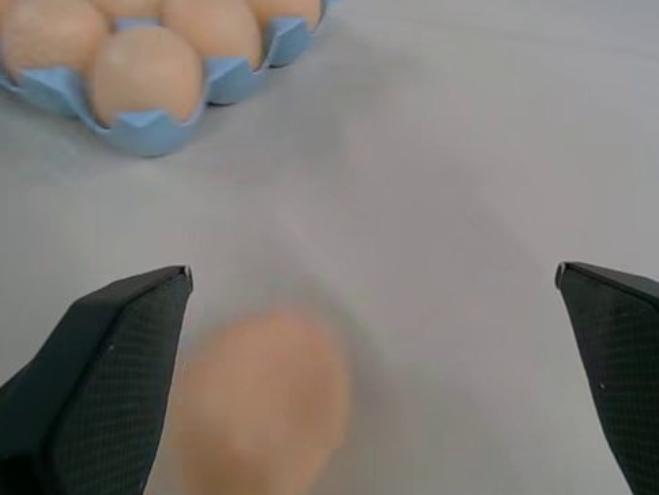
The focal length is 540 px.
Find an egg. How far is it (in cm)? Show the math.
Pixel: (146, 67)
Edge pixels: (91, 78), (202, 71)
Size in pixels = √((202 - 91)² + (78 - 71)²) = 111 px
Physical size ≈ 4.2 cm
Distance = focal length × physical size / size in pixels = 540 × 4.2 / 111 = 20.4 cm
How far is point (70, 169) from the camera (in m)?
0.22
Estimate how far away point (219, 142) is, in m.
0.23
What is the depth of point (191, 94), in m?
0.21
